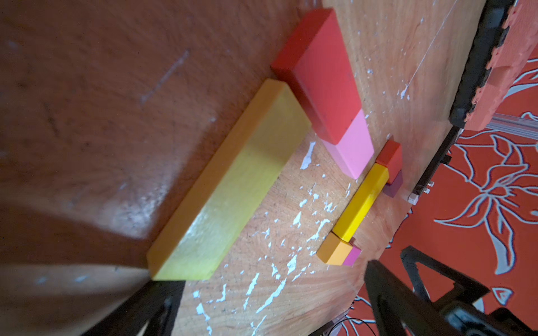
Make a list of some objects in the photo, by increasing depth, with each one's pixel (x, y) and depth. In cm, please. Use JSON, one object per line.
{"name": "yellow rectangular block", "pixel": [197, 237], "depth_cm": 7.7}
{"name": "red block", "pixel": [314, 61], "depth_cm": 8.1}
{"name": "pink block", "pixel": [355, 149], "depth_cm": 13.7}
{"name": "yellow rectangular block", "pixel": [333, 250], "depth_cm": 20.5}
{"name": "yellow rectangular block", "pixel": [348, 223], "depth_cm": 20.9}
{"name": "orange block", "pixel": [390, 157], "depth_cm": 21.1}
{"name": "purple block", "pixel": [353, 255], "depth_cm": 26.8}
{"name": "purple block", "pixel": [391, 190], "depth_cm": 26.9}

